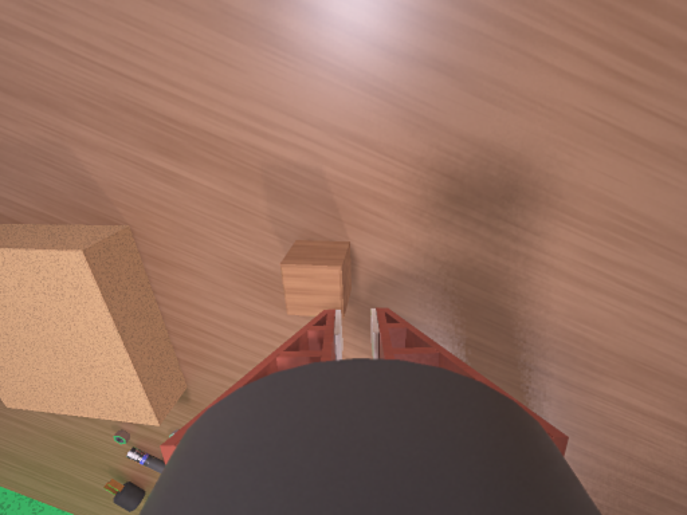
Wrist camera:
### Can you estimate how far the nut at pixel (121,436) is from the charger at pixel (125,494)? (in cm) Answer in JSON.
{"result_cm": 9.6}

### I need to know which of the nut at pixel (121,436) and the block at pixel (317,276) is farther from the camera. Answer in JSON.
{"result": "nut"}

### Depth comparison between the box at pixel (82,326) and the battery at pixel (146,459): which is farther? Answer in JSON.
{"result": "battery"}

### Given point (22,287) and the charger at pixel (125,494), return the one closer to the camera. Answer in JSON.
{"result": "point (22,287)"}

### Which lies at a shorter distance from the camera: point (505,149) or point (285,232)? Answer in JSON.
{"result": "point (505,149)"}

